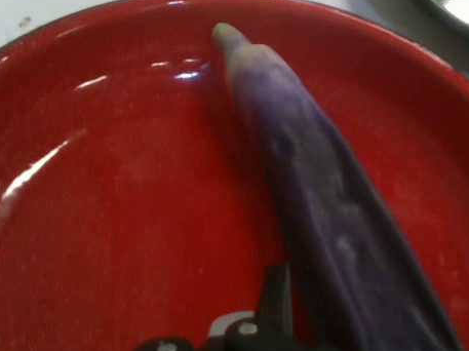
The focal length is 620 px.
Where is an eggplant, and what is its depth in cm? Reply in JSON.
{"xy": [368, 298], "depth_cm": 19.9}
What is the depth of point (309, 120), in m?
0.24
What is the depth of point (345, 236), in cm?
21.2
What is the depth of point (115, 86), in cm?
27.1
